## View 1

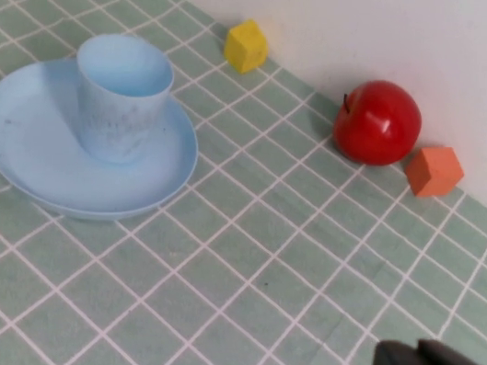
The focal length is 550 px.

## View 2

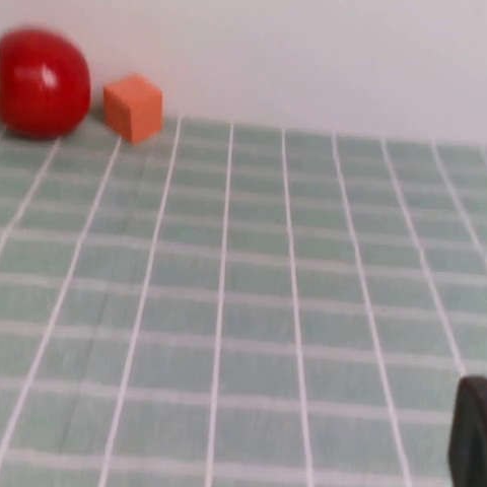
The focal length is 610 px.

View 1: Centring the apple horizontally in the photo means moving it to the left.
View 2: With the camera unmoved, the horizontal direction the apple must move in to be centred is right.
